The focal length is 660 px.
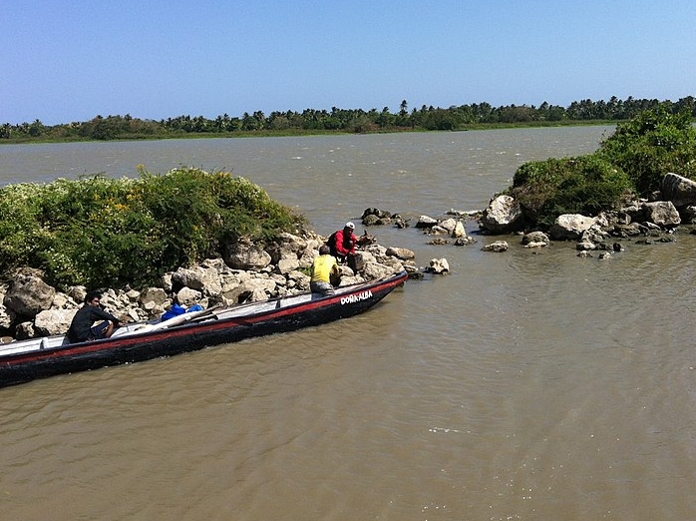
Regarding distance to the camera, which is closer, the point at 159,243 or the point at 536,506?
the point at 536,506

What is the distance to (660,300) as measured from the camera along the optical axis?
1274 centimetres

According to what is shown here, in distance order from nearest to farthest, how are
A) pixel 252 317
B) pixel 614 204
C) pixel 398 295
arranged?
pixel 252 317 → pixel 398 295 → pixel 614 204

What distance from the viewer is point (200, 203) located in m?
13.3

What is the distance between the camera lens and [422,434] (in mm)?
7792

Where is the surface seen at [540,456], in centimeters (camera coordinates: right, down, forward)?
(212, 216, 721)

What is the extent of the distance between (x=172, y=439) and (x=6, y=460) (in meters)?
1.85

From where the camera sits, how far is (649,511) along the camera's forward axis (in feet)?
20.4

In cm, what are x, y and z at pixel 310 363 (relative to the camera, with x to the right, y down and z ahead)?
(-58, 159, 1018)

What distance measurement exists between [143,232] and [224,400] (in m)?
5.07

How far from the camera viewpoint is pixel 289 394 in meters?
9.06

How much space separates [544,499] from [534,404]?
206 centimetres

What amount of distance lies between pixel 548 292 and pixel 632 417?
5.87 meters

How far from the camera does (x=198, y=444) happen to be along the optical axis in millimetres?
7795

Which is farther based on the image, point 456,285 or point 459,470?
point 456,285

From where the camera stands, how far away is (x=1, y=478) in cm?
733

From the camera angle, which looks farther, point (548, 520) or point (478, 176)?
point (478, 176)

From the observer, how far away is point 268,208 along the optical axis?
14.7 m

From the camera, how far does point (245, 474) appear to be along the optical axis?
7.12 m

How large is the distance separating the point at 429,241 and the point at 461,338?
28.8ft

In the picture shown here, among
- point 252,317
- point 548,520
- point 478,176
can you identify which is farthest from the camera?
point 478,176

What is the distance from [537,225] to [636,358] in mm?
10722

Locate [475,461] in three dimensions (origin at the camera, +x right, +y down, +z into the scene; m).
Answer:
(1.39, 2.19, 7.18)
